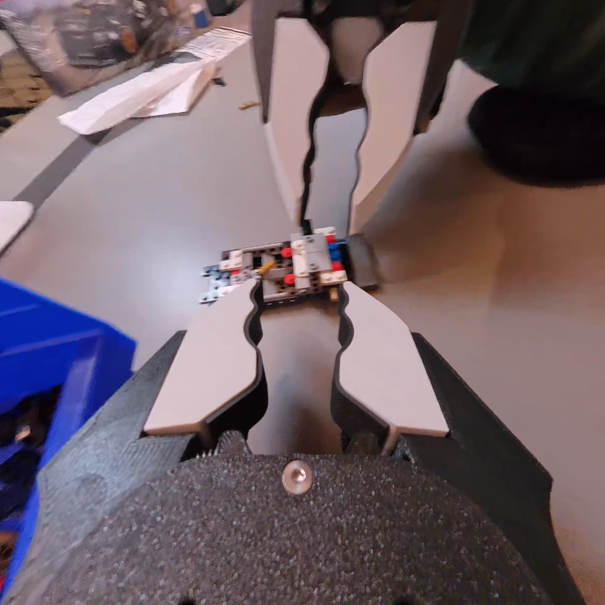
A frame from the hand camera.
Behind pixel <295, 431>, at a greater camera distance, sits pixel <524, 61>, by 38 millimetres.
The picture puts the grey table at <147, 212> at a depth of 252 millimetres.
Looking through the camera, pixel <466, 51> is about 186 millimetres away.
The camera's distance to pixel <347, 163> comes out to 251 millimetres.
From pixel <539, 114> to the grey table at <147, 212> it is 365 millimetres.
Pixel <539, 114> is at a depth of 217 millimetres.
Relative to the camera, pixel <311, 235> sits at a depth of 182 millimetres.
